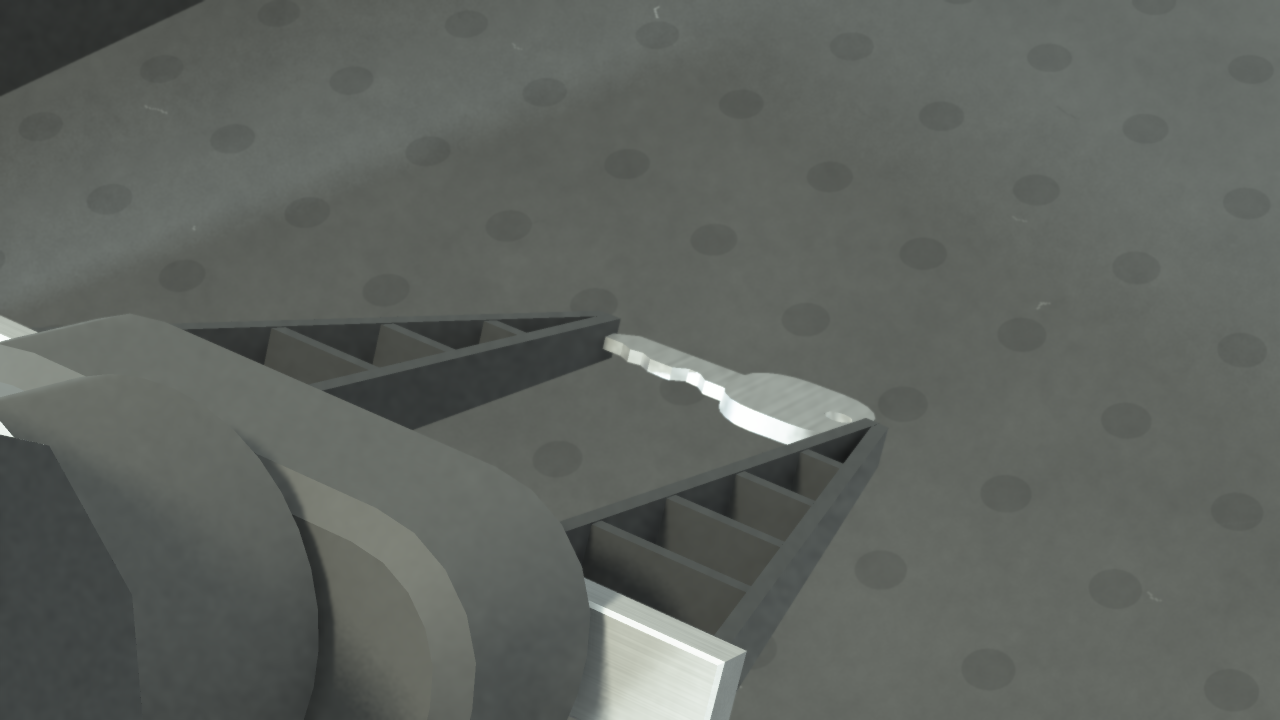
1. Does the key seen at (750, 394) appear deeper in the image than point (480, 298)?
Nope.
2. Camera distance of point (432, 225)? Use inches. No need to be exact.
34 inches.
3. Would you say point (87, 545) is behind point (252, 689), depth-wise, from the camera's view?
Nope.
